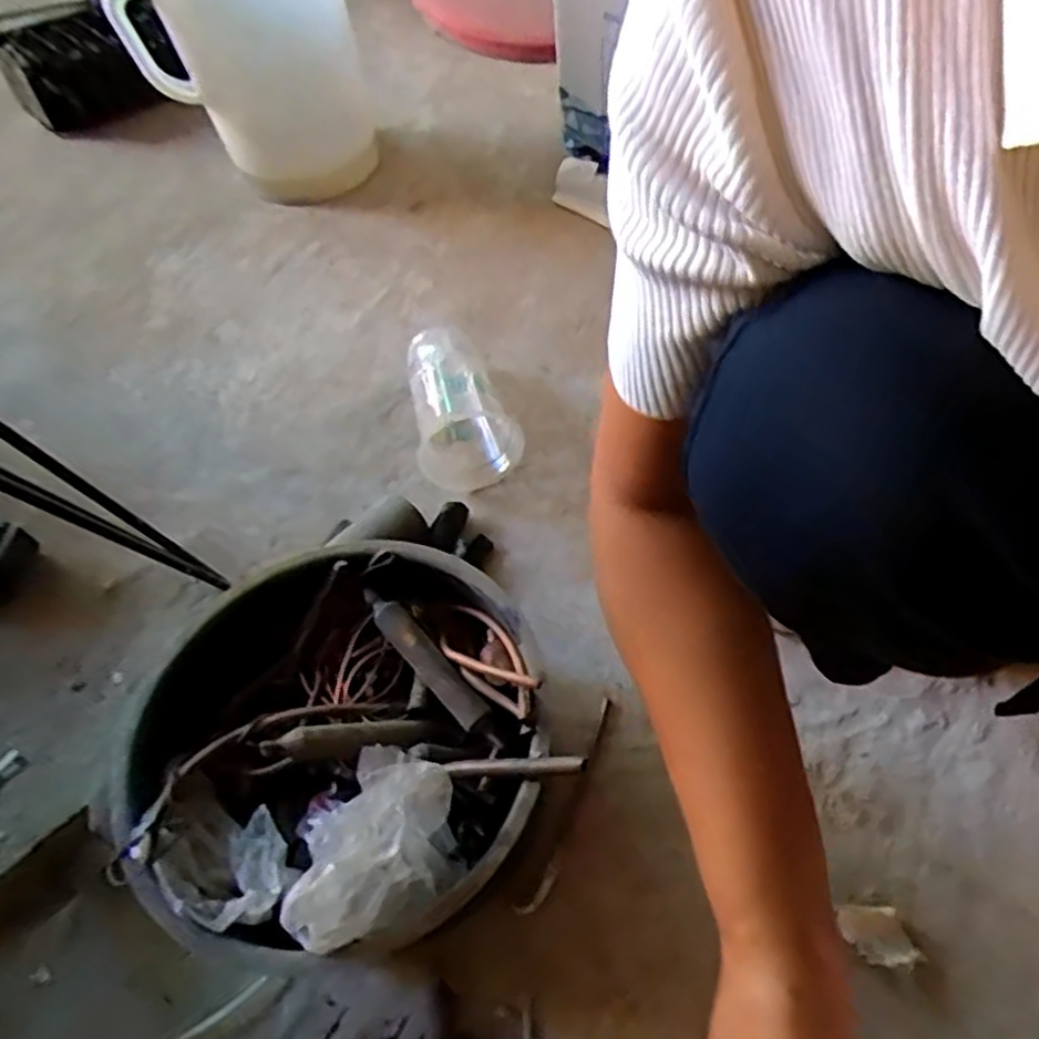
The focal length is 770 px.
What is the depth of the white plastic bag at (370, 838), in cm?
38.9
